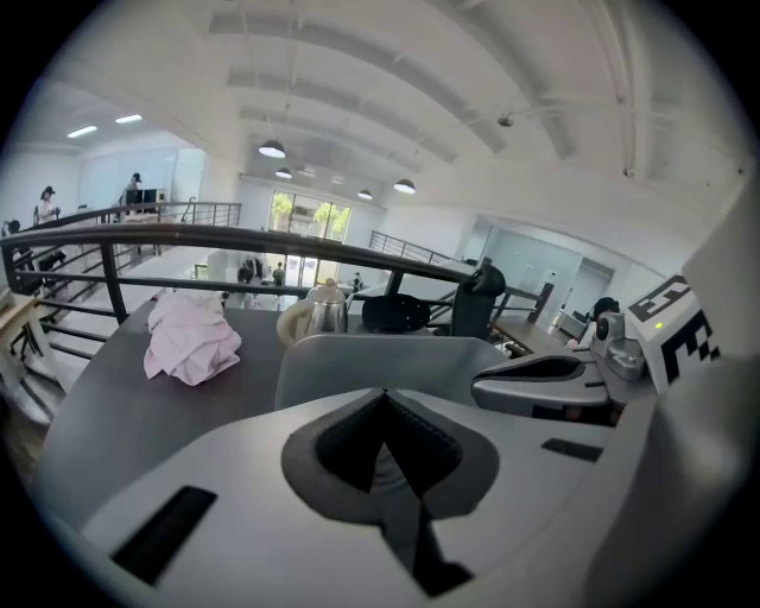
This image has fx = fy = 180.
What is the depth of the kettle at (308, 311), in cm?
44.5
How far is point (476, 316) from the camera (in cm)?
94.8
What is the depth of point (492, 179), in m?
3.209
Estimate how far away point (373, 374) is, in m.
0.268
